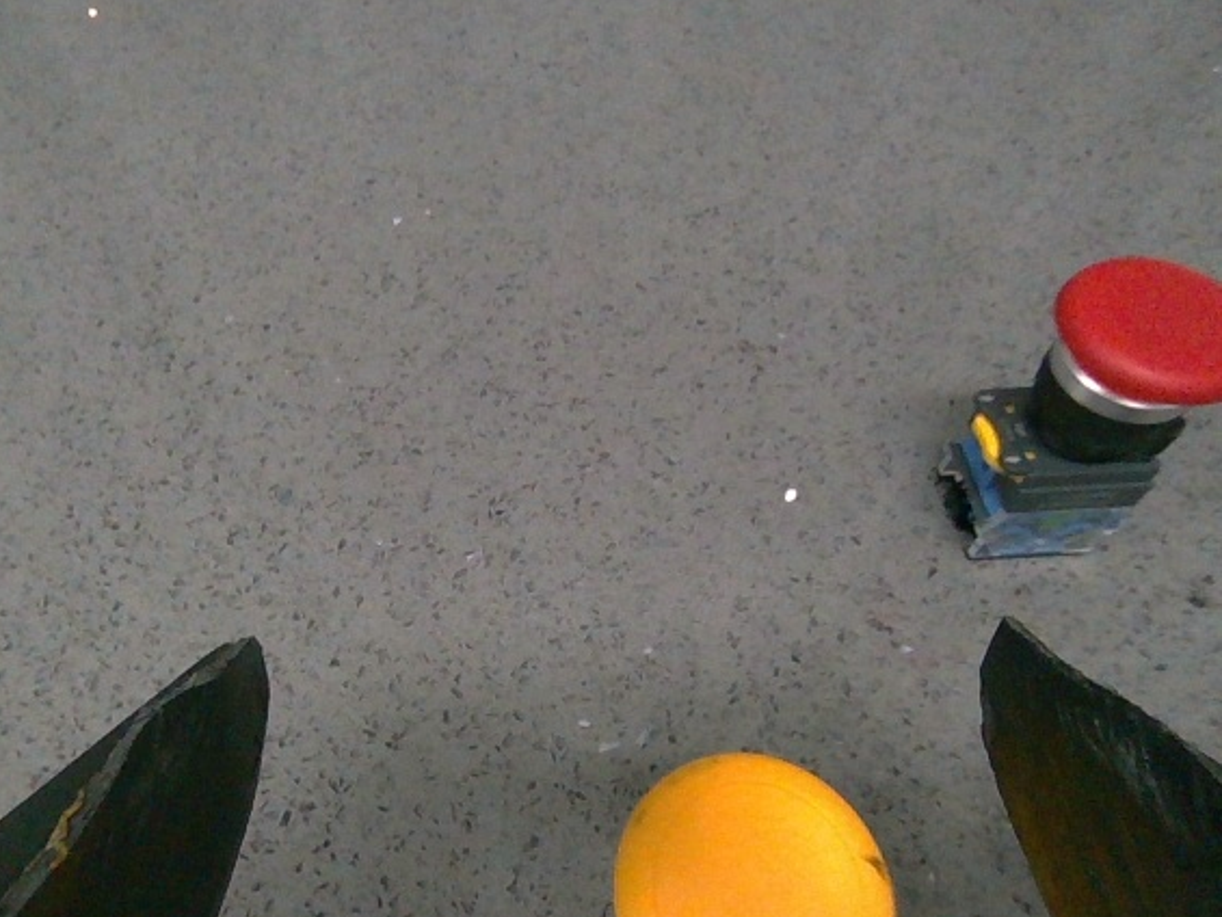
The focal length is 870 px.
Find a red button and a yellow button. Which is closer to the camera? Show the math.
Red button: pixel (1138, 319), depth ~ 17.3 cm
Yellow button: pixel (753, 881), depth ~ 11.6 cm
Depths: 11.6 < 17.3
Closer to the camera: yellow button
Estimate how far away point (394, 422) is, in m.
0.262
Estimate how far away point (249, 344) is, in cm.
28.3
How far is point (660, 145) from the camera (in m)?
0.338
